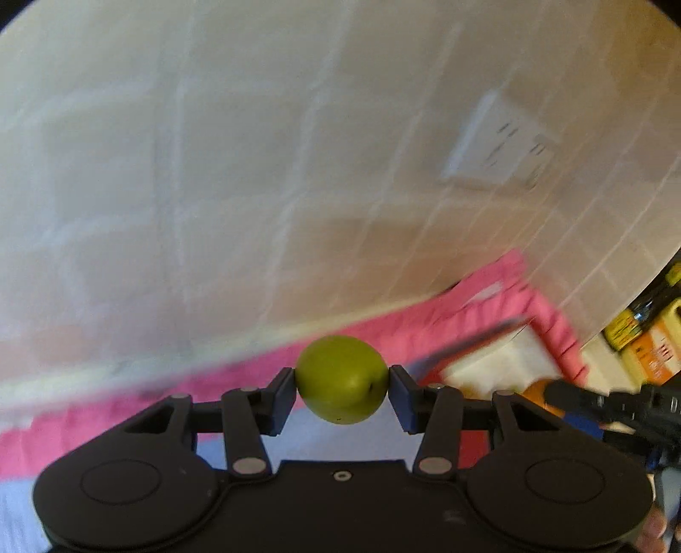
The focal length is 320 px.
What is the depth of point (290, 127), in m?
0.157
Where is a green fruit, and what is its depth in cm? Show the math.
Pixel: (341, 375)
Opposite edges: (298, 358), (383, 400)
Size in the image = sqrt((383 - 298)^2 + (400 - 358)^2) = 95 px
True size: about 4.3 cm
Distance = focal length * true size / size in the image = 320 * 4.3 / 95 = 14.5 cm
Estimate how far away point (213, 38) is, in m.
0.098
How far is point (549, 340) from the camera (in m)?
0.385
